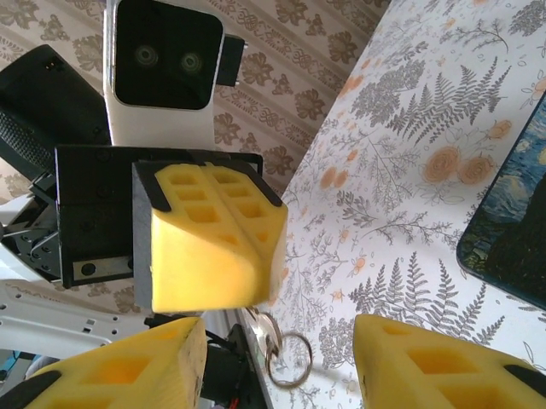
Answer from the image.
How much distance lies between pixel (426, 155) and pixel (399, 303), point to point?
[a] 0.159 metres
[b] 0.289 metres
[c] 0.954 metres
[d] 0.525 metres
[a] 0.159 metres
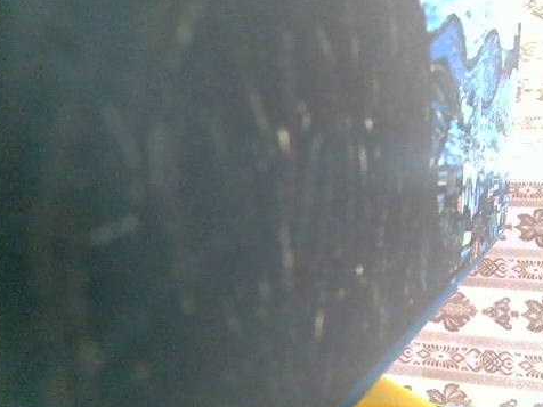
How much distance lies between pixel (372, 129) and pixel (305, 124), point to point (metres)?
0.015 metres
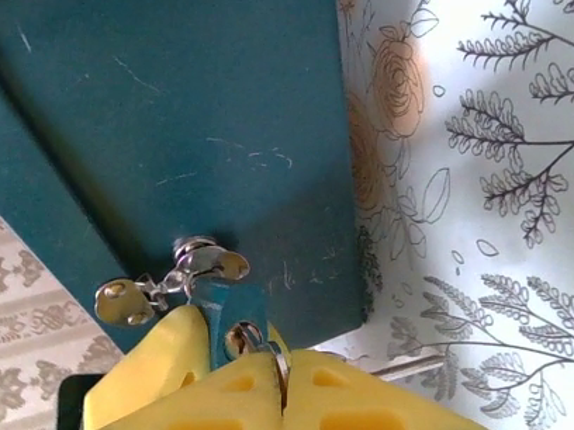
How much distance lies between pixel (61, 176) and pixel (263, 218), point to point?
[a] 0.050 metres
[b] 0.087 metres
[a] 0.050 metres
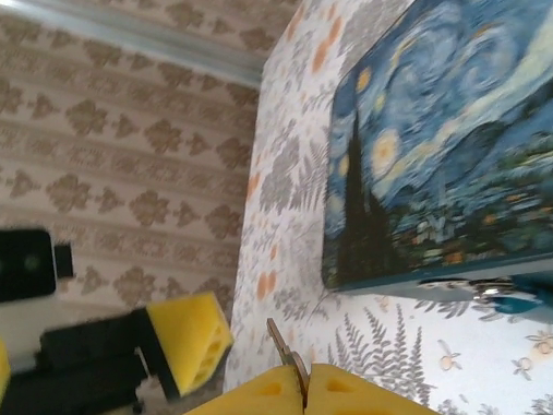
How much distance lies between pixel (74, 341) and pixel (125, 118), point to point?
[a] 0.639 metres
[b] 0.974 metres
[a] 0.639 metres
